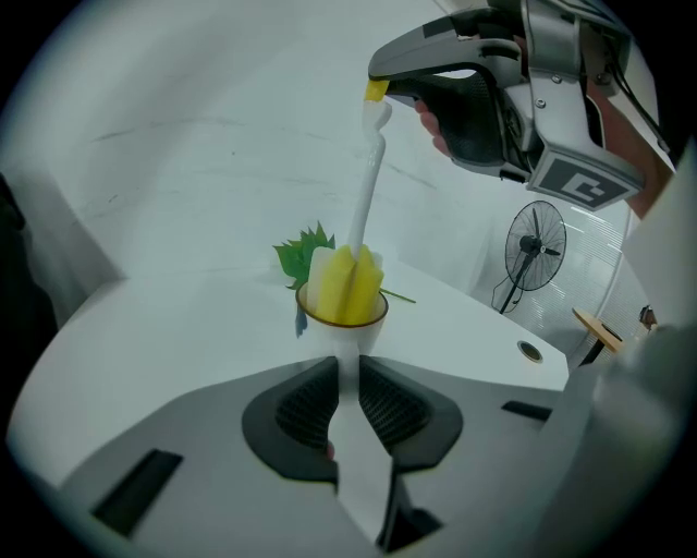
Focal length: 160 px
Of the surface at column 448, row 152 and the surface at column 472, row 180, the one nearer the lens is the surface at column 448, row 152.
Relative to the camera, the surface at column 248, row 302 sits at a depth of twenty-seven centimetres.
The estimated depth of the surface at column 475, row 241 from the camera is one hundred ten centimetres.
The depth of the surface at column 402, row 376 is seven centimetres.
The surface at column 225, row 209 has a depth from the camera of twenty-nine centimetres.
The camera is separated from the surface at column 485, row 353 by twenty-four centimetres.
